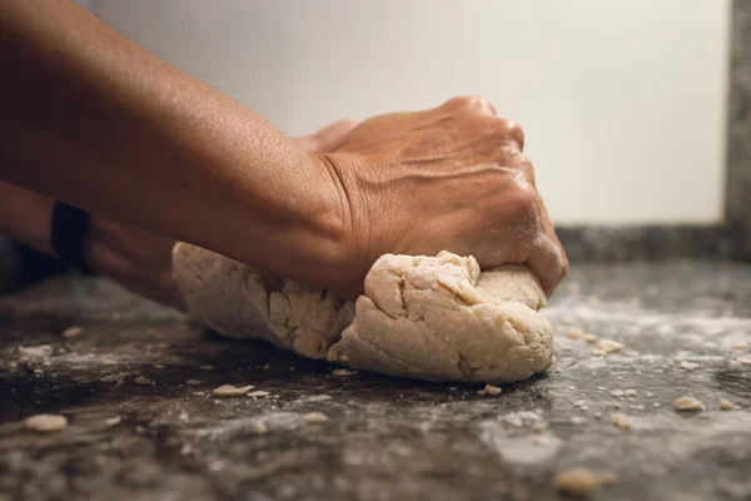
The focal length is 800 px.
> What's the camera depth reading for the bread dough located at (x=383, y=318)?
0.356 m
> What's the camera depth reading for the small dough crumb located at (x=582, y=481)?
0.261 m
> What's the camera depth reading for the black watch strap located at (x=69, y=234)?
0.503 m
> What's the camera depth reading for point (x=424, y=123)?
0.429 m
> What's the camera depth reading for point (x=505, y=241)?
0.385 m
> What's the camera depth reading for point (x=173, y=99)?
0.322 m
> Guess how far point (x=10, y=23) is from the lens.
0.288 m
